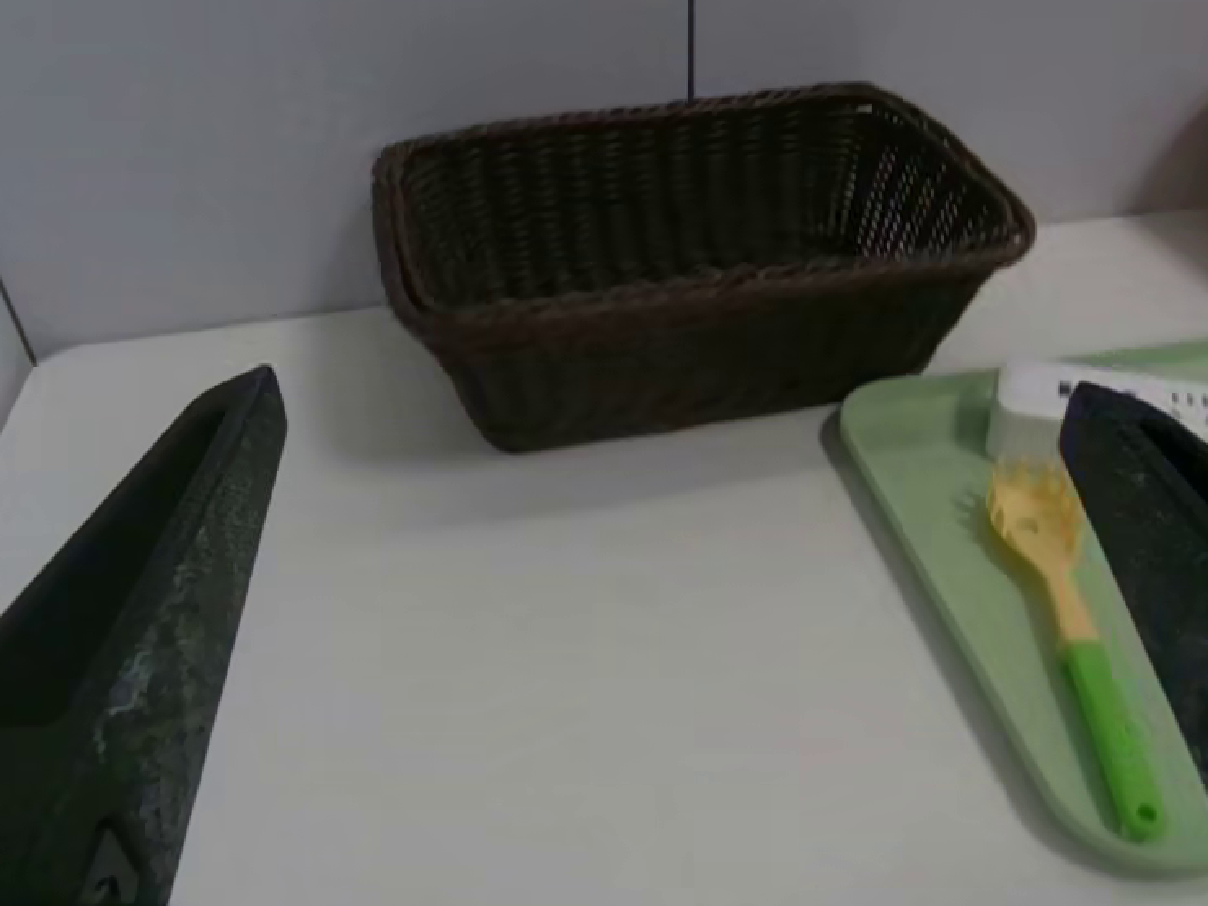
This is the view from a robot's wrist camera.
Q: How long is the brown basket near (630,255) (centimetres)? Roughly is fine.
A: 29 cm.
